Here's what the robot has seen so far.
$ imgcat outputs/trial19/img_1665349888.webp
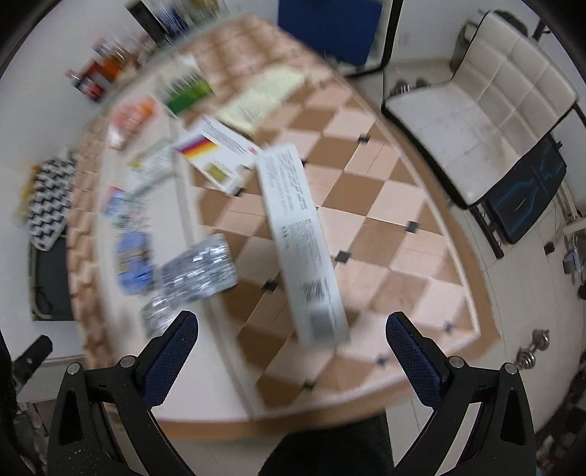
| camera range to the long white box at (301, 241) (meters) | 0.234 |
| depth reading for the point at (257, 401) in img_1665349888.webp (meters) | 0.218 |
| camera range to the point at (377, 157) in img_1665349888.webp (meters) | 0.231 |
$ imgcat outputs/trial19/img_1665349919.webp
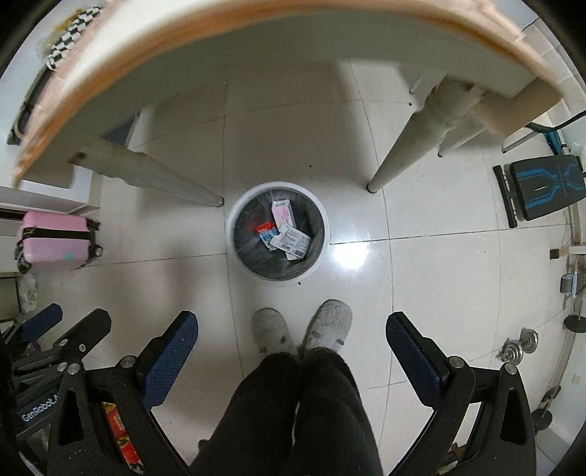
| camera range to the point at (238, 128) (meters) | 0.794 |
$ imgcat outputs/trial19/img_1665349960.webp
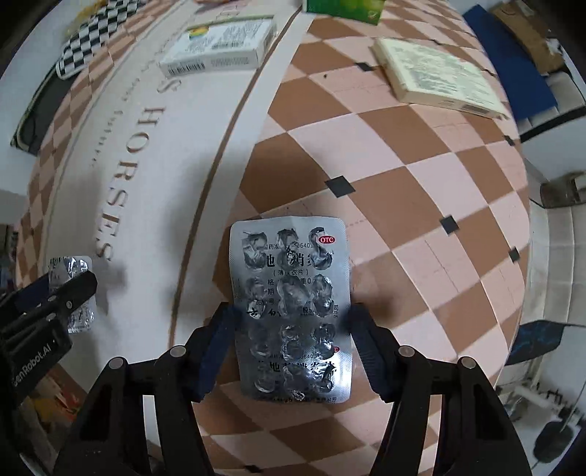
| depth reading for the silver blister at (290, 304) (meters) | 0.110 |
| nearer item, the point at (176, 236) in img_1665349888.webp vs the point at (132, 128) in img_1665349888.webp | point at (176, 236) in img_1665349888.webp |
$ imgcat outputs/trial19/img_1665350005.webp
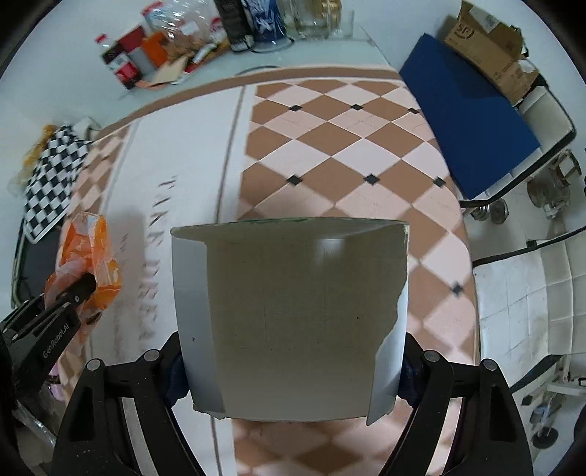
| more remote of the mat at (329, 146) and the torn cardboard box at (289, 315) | mat |
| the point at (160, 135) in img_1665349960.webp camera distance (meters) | 0.153 |
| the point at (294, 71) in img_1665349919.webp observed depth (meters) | 0.776 |
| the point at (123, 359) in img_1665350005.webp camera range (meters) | 0.219 |
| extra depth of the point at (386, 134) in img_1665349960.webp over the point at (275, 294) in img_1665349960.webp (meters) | 0.028 |
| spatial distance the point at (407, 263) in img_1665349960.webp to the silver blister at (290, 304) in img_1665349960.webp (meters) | 0.081 |
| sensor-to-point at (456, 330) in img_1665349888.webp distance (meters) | 0.184 |
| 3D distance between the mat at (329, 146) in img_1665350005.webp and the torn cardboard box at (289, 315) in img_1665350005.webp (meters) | 0.273 |
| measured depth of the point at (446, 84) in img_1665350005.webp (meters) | 0.361 |
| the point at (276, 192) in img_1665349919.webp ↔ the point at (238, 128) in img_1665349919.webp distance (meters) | 0.454 |
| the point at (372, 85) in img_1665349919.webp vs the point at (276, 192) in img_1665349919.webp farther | point at (372, 85) in img_1665349919.webp |
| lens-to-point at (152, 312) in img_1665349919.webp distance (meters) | 0.817 |
